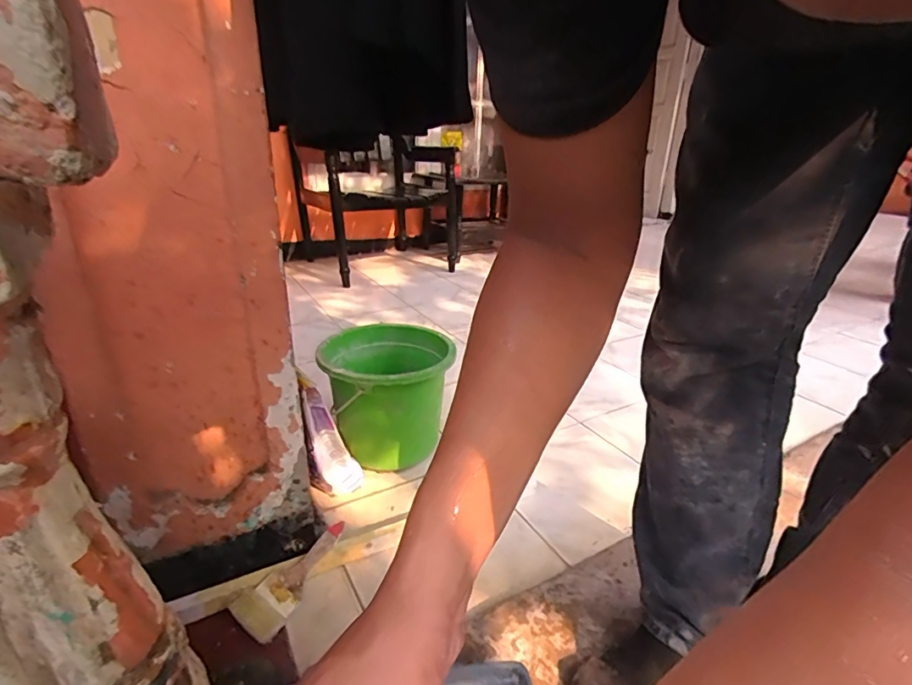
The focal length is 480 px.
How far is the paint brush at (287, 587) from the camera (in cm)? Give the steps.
Opposite edges: (233, 618), (344, 522)
Physical size parallel to the image plane ≈ 20.6 cm
Apparent size = sqrt((344 - 233)^2 + (618 - 522)^2) = 147 px
Depth = focal length * physical size / apparent size = 480 * 20.6 / 147 = 67.3 cm
